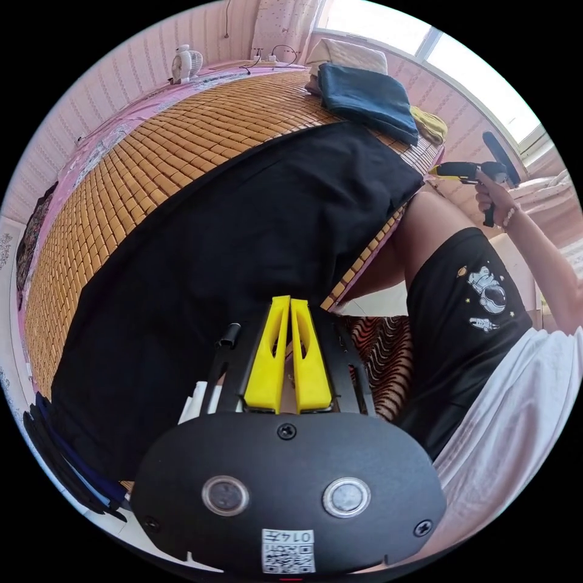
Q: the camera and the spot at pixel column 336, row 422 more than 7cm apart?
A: No
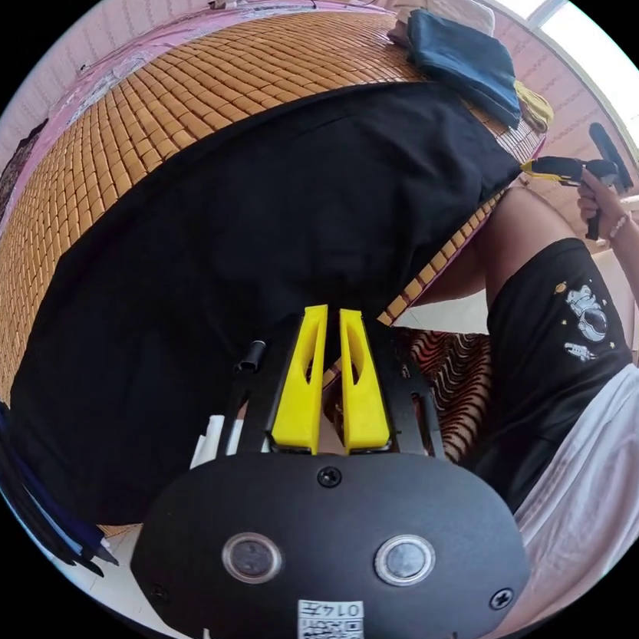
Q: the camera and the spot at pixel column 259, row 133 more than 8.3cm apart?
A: Yes
